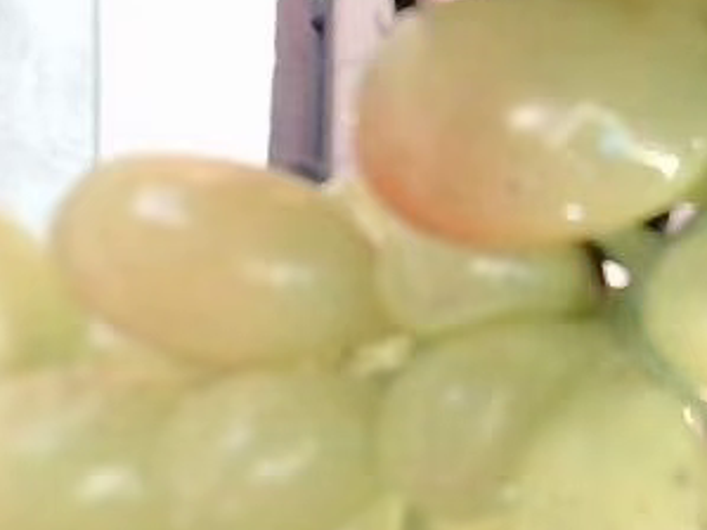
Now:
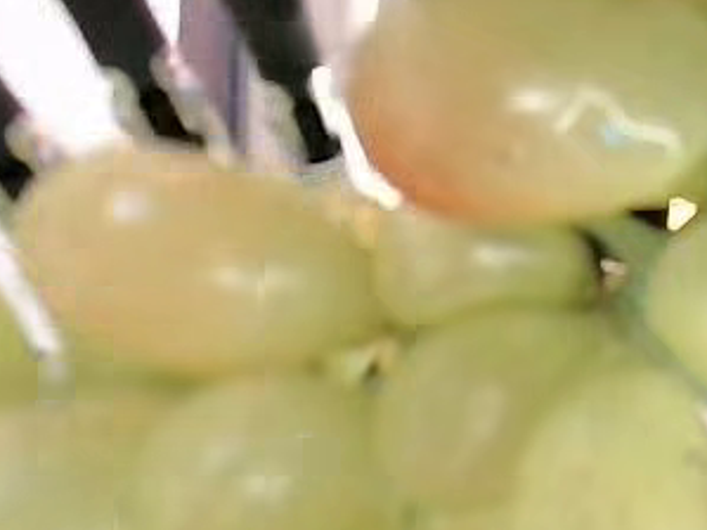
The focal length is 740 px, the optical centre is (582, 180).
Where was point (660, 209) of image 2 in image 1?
moved
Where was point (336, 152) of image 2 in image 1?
hidden
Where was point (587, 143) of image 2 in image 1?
moved
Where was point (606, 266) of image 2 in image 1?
moved
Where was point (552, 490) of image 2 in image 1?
moved
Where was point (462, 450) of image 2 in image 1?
moved
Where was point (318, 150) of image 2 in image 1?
hidden
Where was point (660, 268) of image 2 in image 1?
moved
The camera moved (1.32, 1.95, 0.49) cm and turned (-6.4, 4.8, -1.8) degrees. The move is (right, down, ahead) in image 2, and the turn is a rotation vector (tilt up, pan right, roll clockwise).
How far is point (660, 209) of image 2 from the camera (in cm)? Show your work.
Match in image 1: it moved, so can't triangulate
Estimated depth ≈ 8.7 cm
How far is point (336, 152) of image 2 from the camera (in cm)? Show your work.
Match in image 1: hidden, so can't triangulate
Estimated depth ≈ 16.6 cm
